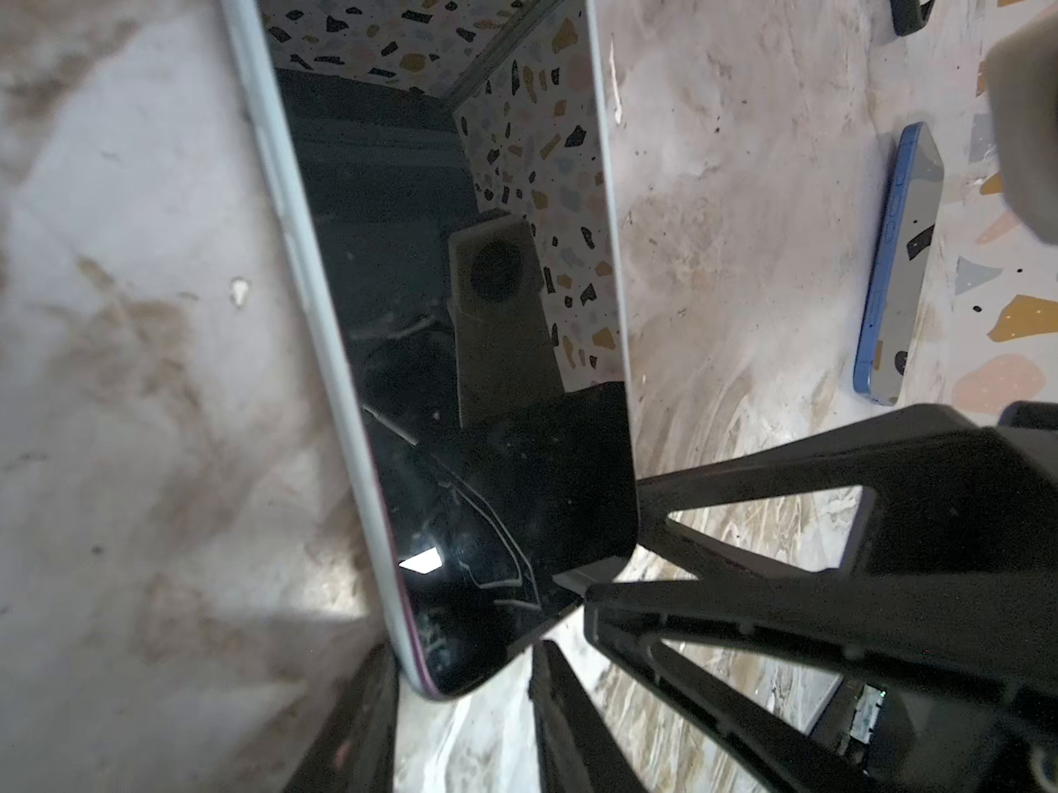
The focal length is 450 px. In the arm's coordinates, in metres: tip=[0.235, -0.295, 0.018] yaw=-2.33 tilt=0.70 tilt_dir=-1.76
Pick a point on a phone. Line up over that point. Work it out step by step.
Phone: pixel (915, 191)
Where the gripper would land: (457, 673)
Error right in the image ~ 0.319 m
Error up in the image ~ 0.154 m
Image right, in the arm's axes = (cos(yaw), sin(yaw)) = (cos(-2.33), sin(-2.33)) = (-0.688, -0.725)
Image up, in the arm's axes = (-sin(yaw), cos(yaw)) = (0.725, -0.688)
Move = error right * image right + error up * image up = 0.319 * (-0.688, -0.725) + 0.154 * (0.725, -0.688) = (-0.108, -0.337) m
New position = tip + move = (0.235, -0.295) + (-0.108, -0.337) = (0.127, -0.632) m
Distance to move = sqrt((-0.108)**2 + (-0.337)**2) = 0.354 m
Lined up before moving (within 0.02 m)? 0.354 >= 0.02, so no
